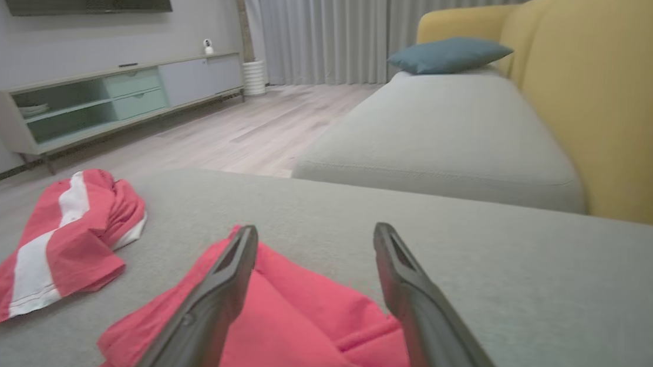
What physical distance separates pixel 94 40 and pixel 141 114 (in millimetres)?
631

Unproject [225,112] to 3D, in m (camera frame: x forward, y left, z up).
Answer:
(2.754, 0.953, 0.665)

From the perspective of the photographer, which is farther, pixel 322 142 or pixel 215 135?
pixel 215 135

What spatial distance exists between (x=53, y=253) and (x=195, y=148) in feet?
5.669

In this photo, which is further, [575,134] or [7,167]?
[7,167]

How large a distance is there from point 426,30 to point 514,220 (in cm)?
267.7

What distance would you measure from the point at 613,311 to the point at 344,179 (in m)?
0.443

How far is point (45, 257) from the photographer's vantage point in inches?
9.78

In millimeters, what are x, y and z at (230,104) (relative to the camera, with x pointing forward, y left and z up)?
(3122, 1027, 839)

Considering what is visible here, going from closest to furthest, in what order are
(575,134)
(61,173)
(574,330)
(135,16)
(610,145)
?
(574,330)
(610,145)
(575,134)
(61,173)
(135,16)

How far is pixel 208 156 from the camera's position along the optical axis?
1703mm

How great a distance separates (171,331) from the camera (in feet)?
0.200

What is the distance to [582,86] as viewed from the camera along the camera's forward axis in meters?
0.645

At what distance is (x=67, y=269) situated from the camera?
0.807 feet

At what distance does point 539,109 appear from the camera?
0.936m

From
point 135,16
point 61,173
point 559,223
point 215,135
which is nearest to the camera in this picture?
point 559,223

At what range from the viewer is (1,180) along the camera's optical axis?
63.55 inches

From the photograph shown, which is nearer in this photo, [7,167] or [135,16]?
[7,167]

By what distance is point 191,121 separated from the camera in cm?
258.0

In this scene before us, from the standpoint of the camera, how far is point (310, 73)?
3.921m

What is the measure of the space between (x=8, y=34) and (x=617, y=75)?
8.971ft

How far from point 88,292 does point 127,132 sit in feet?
8.681

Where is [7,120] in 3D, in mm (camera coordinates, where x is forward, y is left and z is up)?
(1489, 1777, 362)
